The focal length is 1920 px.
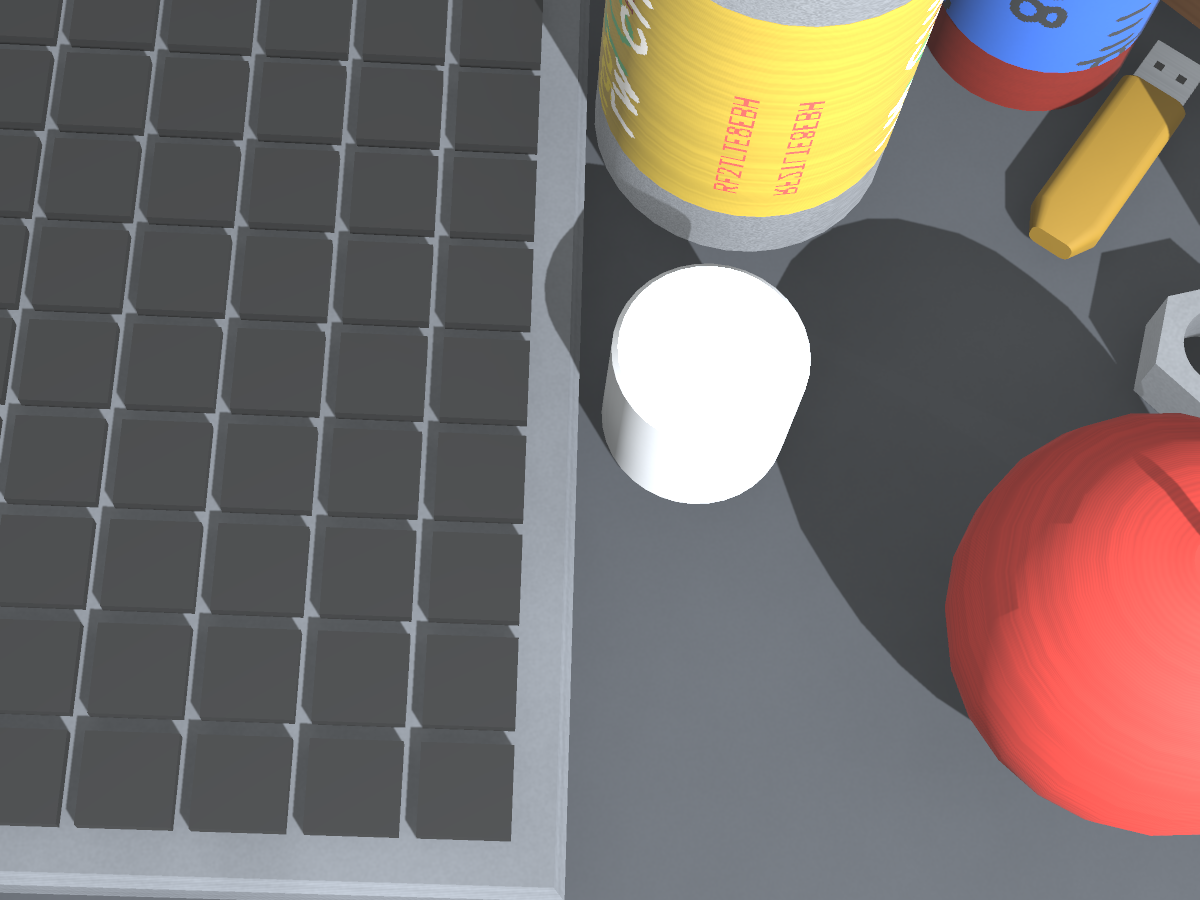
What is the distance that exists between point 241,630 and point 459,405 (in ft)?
0.186

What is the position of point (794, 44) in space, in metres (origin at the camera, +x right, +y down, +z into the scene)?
(0.032, -0.067, 0.315)

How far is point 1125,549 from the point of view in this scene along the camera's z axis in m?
0.299

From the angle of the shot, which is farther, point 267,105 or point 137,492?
point 267,105

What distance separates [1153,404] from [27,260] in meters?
0.218

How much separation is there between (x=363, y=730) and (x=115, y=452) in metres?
0.069

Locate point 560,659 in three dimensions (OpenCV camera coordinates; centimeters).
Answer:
(-0.7, 3.7, 33.9)

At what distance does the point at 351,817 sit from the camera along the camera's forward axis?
0.324 meters

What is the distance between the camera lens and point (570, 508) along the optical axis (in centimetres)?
35.0

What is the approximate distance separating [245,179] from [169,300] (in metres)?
0.030

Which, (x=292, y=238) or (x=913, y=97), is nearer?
(x=292, y=238)

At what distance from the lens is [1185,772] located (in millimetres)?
299

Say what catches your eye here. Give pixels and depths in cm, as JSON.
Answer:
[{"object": "cylinder", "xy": [703, 382], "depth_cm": 33.9}]

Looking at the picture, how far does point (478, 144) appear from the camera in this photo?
14.61 inches

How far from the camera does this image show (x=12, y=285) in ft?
1.164

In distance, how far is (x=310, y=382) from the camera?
1.153 ft

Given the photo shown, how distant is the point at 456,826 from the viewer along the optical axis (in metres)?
0.324
